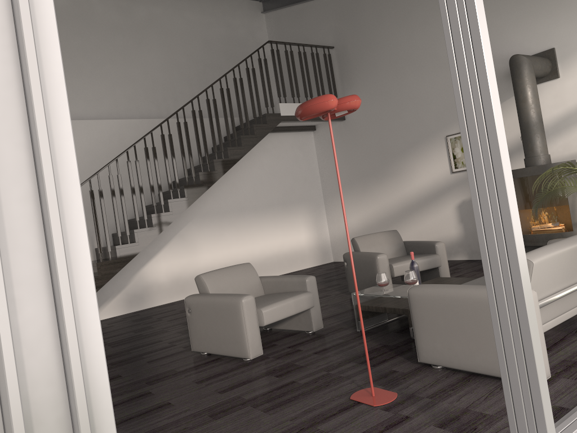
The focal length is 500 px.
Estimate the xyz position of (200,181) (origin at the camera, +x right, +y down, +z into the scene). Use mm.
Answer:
(-1313, -230, 7484)

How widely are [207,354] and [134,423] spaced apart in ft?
4.57

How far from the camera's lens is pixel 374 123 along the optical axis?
883cm

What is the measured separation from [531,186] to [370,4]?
14.4ft

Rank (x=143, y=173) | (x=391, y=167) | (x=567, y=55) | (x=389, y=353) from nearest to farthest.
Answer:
(x=389, y=353)
(x=567, y=55)
(x=143, y=173)
(x=391, y=167)

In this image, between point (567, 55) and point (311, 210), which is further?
point (311, 210)

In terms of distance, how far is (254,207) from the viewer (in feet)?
30.1

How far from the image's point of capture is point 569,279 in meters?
3.15

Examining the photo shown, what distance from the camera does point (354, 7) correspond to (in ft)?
29.2

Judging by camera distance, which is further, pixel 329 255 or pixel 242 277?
pixel 329 255

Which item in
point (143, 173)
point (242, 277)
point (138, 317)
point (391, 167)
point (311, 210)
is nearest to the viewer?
point (242, 277)

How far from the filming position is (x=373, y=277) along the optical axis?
561cm

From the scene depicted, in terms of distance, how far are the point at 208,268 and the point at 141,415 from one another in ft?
17.2

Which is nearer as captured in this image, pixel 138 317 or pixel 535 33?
pixel 535 33

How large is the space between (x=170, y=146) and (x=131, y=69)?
2.69 m

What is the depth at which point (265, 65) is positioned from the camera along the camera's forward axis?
27.8ft

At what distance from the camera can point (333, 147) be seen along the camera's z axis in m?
2.99

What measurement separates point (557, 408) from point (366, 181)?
681 centimetres

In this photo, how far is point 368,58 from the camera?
8780 mm

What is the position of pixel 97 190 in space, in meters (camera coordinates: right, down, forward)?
(-2.89, -0.10, 7.55)

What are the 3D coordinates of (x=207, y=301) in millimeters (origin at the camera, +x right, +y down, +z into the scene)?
(-709, 906, 4346)

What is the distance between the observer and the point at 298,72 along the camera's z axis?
1037 cm

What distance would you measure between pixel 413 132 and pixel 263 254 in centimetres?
343
